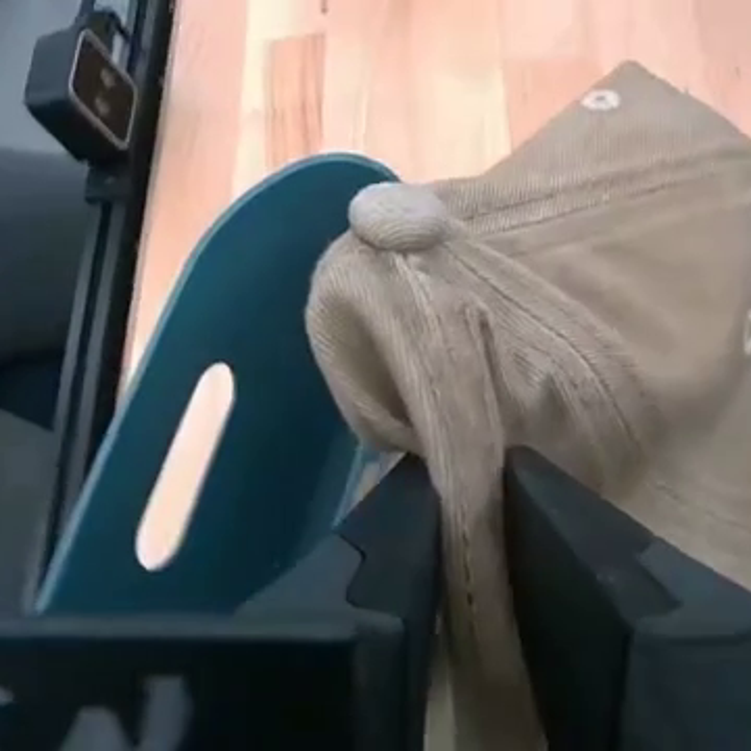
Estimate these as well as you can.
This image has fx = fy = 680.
So that the arms' paths don't cross, which object should the right-hand arm in the image handle, the tan hat or the top button at pixel (397, 213)? -> The tan hat
Which direction, left or right in the image, do you nudge the top button at pixel (397, 213) to move it nearer the tan hat? -> Right
